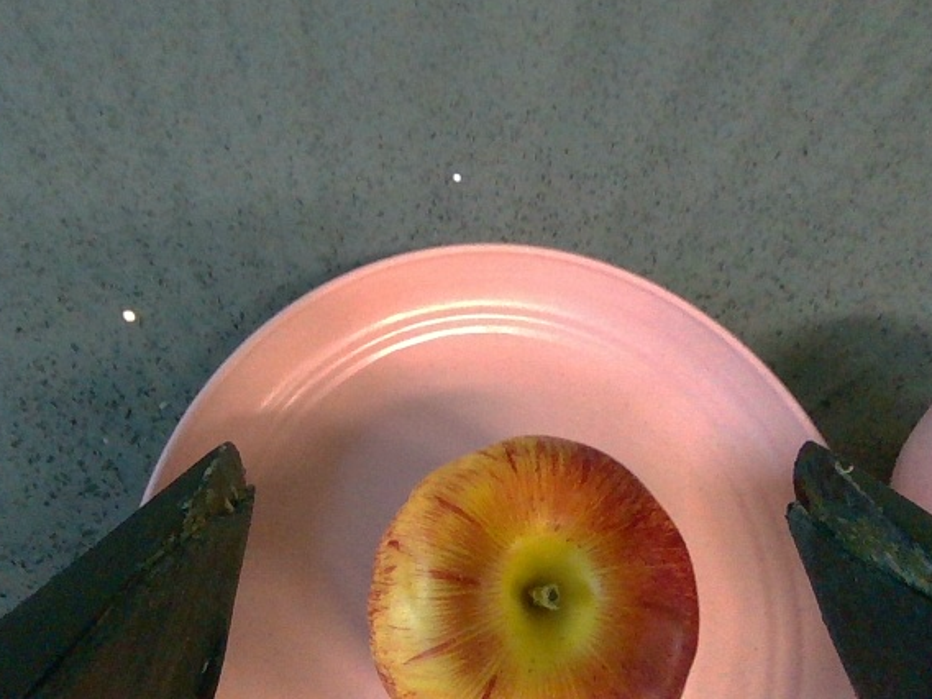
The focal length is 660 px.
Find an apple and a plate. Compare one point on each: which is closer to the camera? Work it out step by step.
Apple: at (535, 571), depth ≈ 13.2 cm
Plate: at (437, 353), depth ≈ 21.8 cm
Depths: 13.2 < 21.8
Closer: apple
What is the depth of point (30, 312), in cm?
22.7
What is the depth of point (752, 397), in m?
0.20
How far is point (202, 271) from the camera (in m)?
0.24
